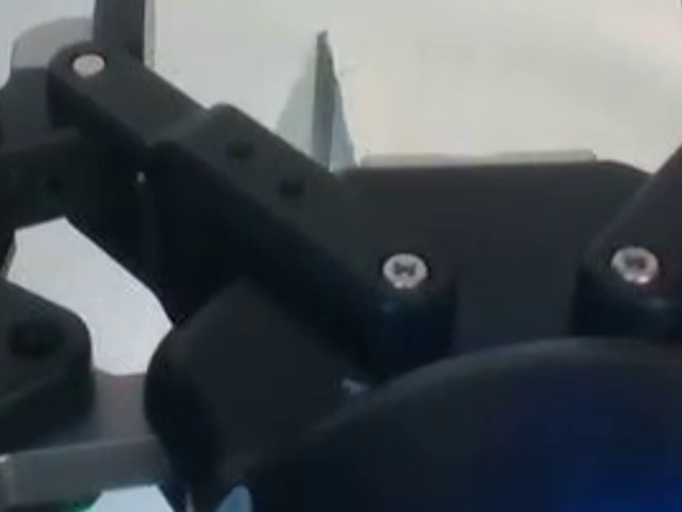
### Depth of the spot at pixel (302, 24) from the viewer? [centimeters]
60.1

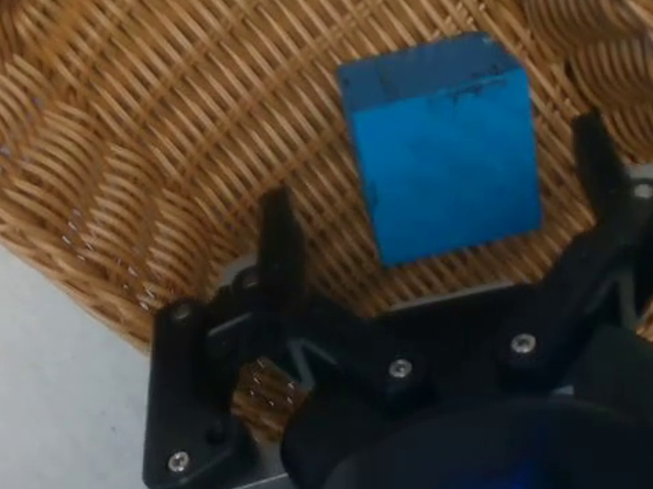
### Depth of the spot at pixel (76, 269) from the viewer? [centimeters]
25.1

